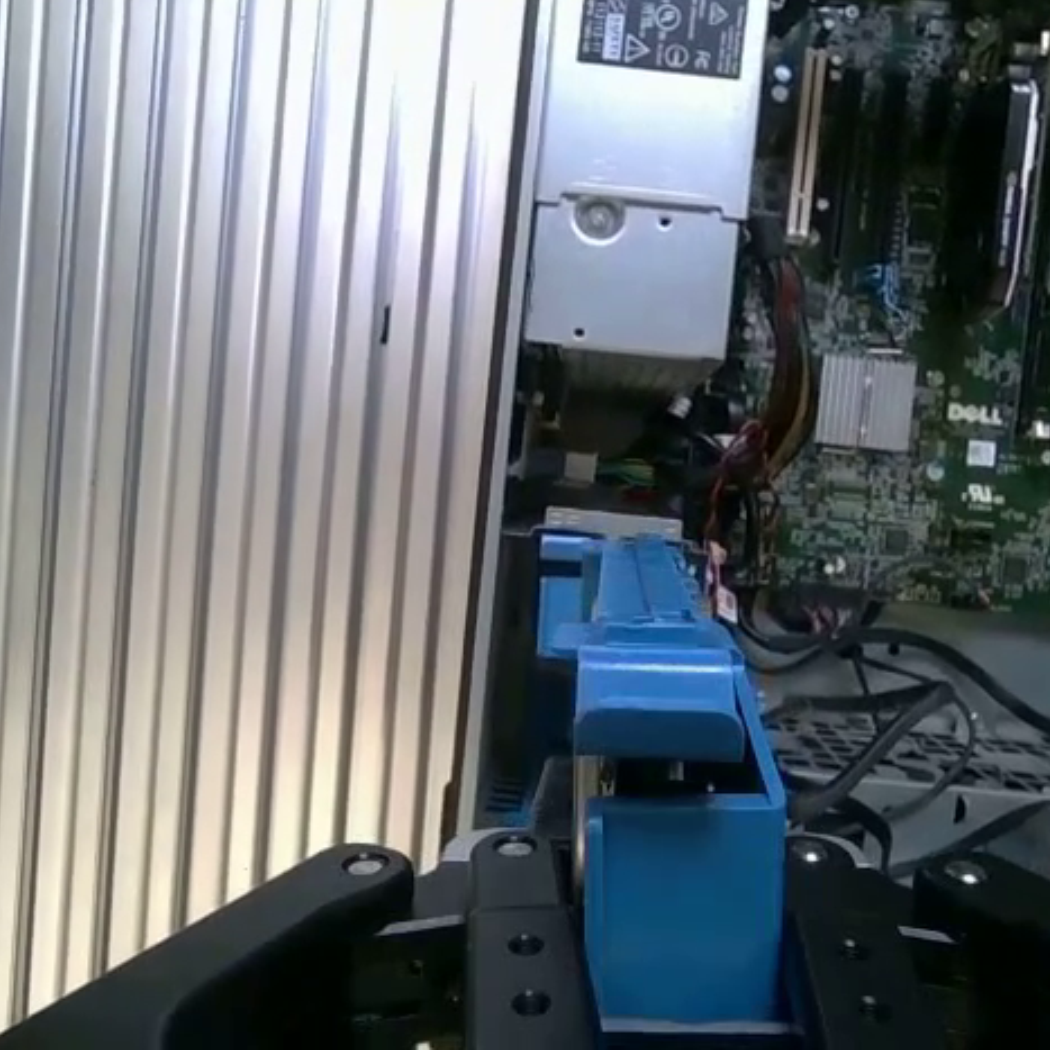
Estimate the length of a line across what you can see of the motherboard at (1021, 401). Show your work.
Real size ≈ 26.5 cm
Edge pixels: (1021, 16), (1021, 612)
Size in pixels = 612 − 16 = 596 px
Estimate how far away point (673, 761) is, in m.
0.115
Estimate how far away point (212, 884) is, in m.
0.444
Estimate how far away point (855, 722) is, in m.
0.416
